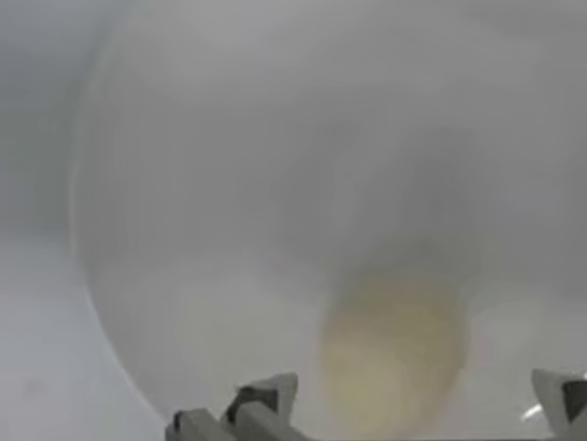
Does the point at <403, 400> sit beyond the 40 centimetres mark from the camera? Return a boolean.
false
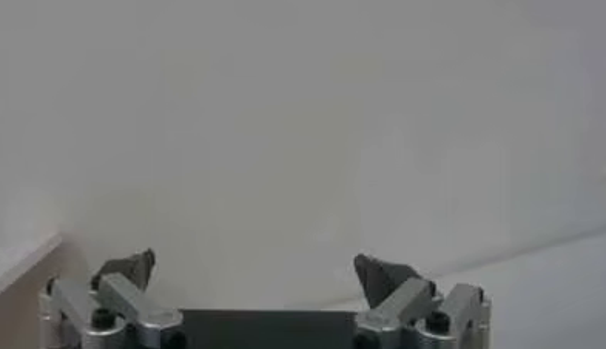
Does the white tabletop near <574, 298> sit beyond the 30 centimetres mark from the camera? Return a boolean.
true
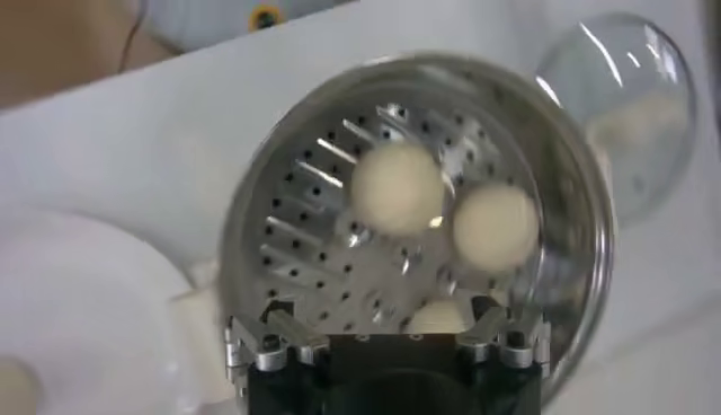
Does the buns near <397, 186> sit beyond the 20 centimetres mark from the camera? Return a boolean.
true
